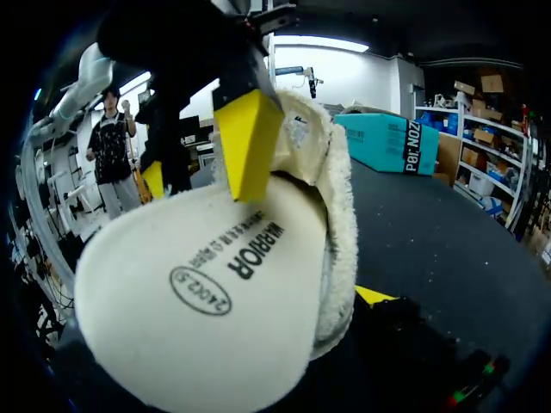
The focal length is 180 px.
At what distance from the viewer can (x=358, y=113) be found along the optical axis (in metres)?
1.49

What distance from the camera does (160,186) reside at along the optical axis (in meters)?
0.08

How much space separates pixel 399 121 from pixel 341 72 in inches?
138.43

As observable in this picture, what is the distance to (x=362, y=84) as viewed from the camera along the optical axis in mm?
2658

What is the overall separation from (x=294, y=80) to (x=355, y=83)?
135.6 cm

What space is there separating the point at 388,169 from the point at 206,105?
3411mm

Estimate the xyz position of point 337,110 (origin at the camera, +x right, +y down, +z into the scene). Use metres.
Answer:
(0.872, -1.910, 2.665)

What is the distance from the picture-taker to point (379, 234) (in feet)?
0.58

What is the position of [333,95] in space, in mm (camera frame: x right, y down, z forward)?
(885, -2378, 2772)

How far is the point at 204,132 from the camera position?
2.70 meters

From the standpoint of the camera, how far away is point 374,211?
0.22m

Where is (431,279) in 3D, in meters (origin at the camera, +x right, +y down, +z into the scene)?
(0.125, 0.052, 0.113)

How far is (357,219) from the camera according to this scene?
203mm

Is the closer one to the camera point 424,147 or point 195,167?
point 424,147

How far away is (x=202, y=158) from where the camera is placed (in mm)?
1251

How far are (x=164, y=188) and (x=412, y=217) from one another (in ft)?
0.88

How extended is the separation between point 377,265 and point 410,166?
15.39 inches

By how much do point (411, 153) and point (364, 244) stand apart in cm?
37.4

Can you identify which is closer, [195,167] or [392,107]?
[195,167]

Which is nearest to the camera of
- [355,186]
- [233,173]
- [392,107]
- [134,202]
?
[233,173]

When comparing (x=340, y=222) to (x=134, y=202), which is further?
(x=134, y=202)

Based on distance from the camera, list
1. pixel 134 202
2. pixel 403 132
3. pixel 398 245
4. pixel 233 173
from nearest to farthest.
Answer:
1. pixel 233 173
2. pixel 398 245
3. pixel 403 132
4. pixel 134 202

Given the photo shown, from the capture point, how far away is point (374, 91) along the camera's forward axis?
2.73 m
